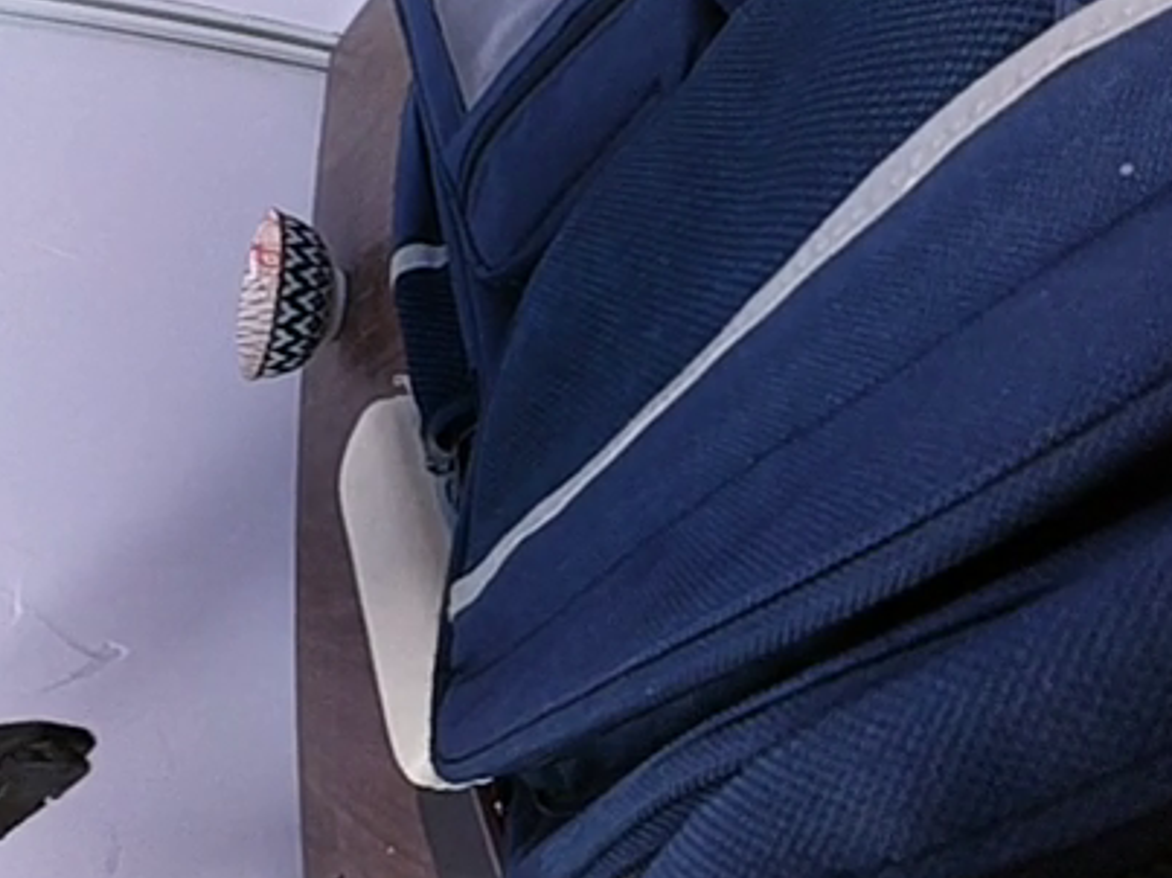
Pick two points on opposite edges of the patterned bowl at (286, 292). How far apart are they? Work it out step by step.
True span ≈ 9.8 cm
Opposite edges: (280, 375), (302, 222)
Apparent span = √((302 - 280)² + (375 - 222)²) = 155 px
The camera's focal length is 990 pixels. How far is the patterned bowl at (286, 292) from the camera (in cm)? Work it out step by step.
Depth = focal length · true span / apparent span = 990 · 9.8 / 155 = 62.6 cm
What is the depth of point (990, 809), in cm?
7.1
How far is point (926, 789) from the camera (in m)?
0.074
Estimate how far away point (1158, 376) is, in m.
0.078
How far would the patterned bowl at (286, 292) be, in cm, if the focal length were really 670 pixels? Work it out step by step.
Depth = focal length · true span / apparent span = 670 · 9.8 / 155 = 42.4 cm
